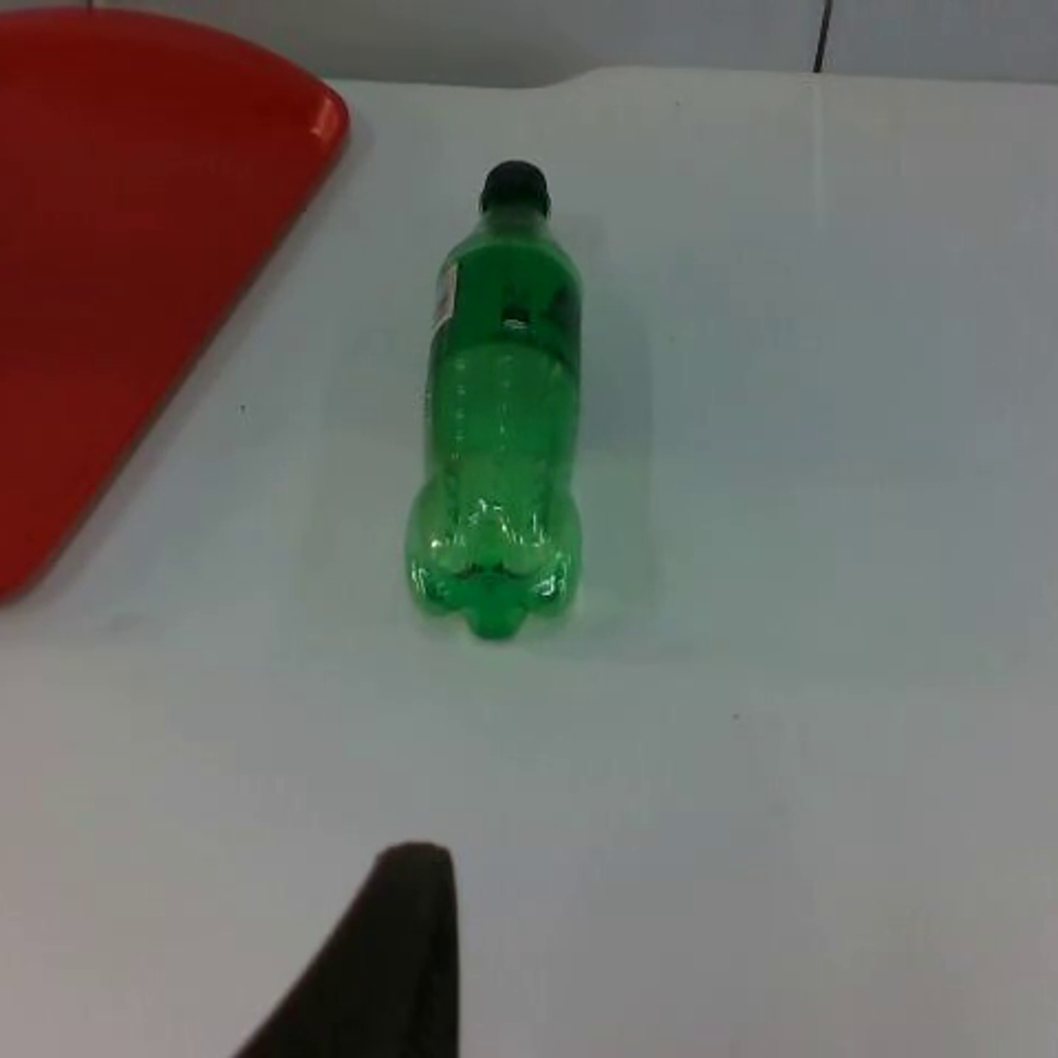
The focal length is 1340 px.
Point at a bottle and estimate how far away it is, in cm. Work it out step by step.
Position in the image: (497, 530)
Edge pixels: (425, 399), (577, 400)
Size in pixels = √((577 - 425)² + (400 - 399)²) = 152 px
Physical size ≈ 5.6 cm
Distance = focal length × physical size / size in pixels = 1340 × 5.6 / 152 = 49.4 cm
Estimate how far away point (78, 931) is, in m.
0.413
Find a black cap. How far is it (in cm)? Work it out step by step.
Position in the image: (514, 181)
Edge pixels: (486, 185), (546, 189)
Size in pixels = √((546 - 486)² + (189 - 185)²) = 60 px
Physical size ≈ 2.6 cm
Distance = focal length × physical size / size in pixels = 1340 × 2.6 / 60 = 58.1 cm
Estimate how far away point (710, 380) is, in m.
0.571
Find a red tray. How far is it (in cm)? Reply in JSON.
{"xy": [56, 192], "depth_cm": 65.5}
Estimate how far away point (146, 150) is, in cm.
67.6
